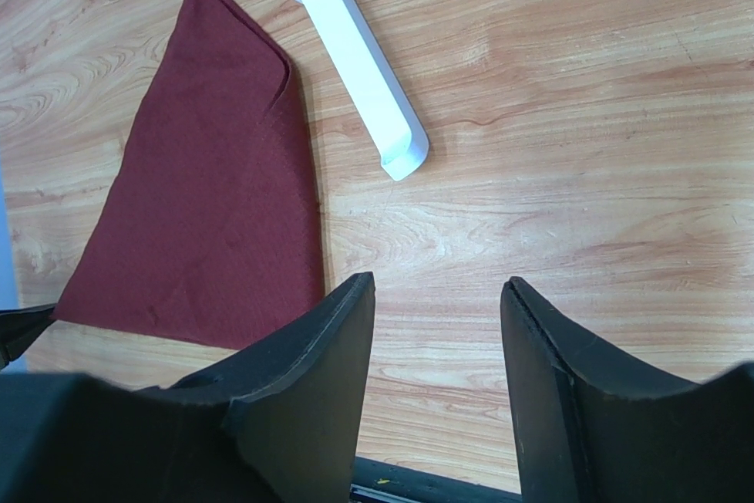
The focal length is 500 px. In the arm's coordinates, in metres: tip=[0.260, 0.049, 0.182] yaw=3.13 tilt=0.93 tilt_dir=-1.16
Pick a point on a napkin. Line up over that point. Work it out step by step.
Napkin: at (220, 163)
Spot straight below the gripper: (577, 235)
Offset right in the picture ≈ -0.325 m
Offset up in the picture ≈ 0.054 m
Picture right, in the arm's axes = (cos(yaw), sin(yaw)) = (cos(3.13), sin(3.13)) = (-1.000, 0.012)
Picture up, in the arm's axes = (-sin(yaw), cos(yaw)) = (-0.012, -1.000)
Move = offset right × picture right + offset up × picture up = -0.325 × (-1.000, 0.012) + 0.054 × (-0.012, -1.000) = (0.324, -0.058) m
New position = tip + move = (0.260, 0.049) + (0.324, -0.058) = (0.584, -0.009) m
Length of the move = √(0.324² + (-0.058)²) = 0.329 m
Lined up already (within 0.02 m)? 0.329 ≥ 0.02, so no
